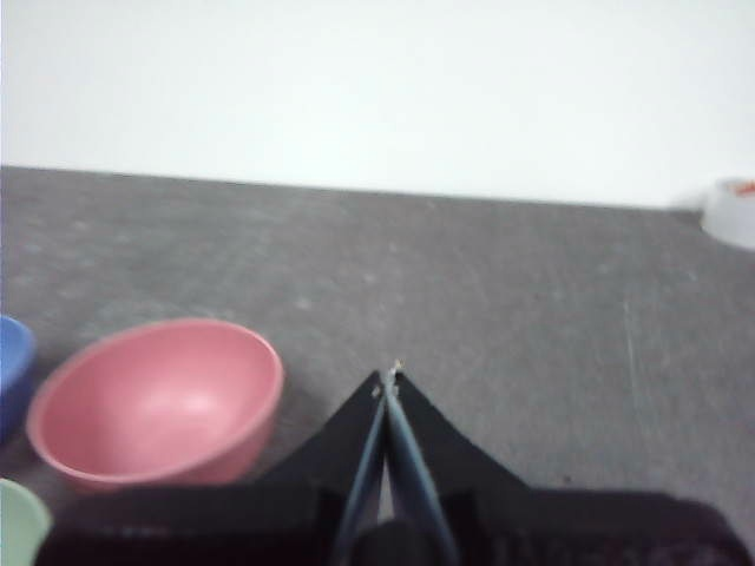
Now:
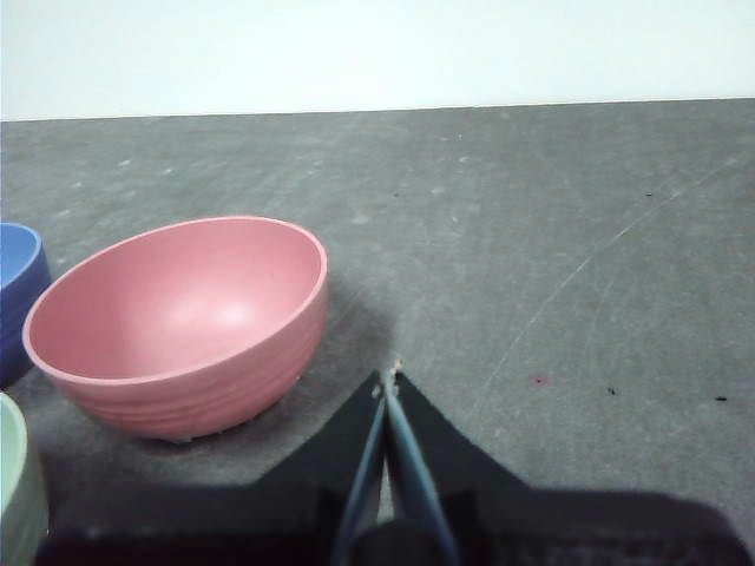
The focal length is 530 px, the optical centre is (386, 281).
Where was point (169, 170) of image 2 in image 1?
[124, 237]
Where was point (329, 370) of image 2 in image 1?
[276, 450]
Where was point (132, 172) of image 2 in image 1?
[88, 237]
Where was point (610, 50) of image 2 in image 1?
[518, 157]
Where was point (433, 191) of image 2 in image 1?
[366, 279]
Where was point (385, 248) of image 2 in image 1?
[324, 334]
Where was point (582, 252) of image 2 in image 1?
[481, 348]
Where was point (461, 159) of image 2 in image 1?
[391, 247]
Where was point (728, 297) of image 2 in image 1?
[582, 394]
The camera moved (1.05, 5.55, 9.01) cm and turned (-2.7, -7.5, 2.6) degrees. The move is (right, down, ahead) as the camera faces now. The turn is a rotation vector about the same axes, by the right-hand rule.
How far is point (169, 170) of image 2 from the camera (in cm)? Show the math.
Same point in image 1: (124, 237)
Lens distortion: small
Corrected for the turn = (124, 237) rotated by (2.7, 7.5, -2.6) degrees = (202, 225)
Disparity in y = 225 − 170 = 55 px
Pixels from centre = 225 − 281 = -56 px
Depth = (focal length × move down − pixels from centre × move ahead) ÷ disparity = (530 × 5.55 − (-56) × 9.01) ÷ 55 = (2941.5 − (-504.56)) ÷ 55 = 3446.06 ÷ 55 = 62.7 cm
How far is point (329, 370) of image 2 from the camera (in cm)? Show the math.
Same point in image 1: (276, 450)
Lens distortion: small
Corrected for the turn = (276, 450) rotated by (2.7, 7.5, -2.6) degrees = (355, 423)
Disparity in y = 423 − 370 = 53 px
Pixels from centre = 423 − 281 = 142 px
Depth = (focal length × move down − pixels from centre × move ahead) ÷ disparity = (530 × 5.55 − 142 × 9.01) ÷ 53 = (2941.5 − 1279.42) ÷ 53 = 1662.08 ÷ 53 = 31.4 cm
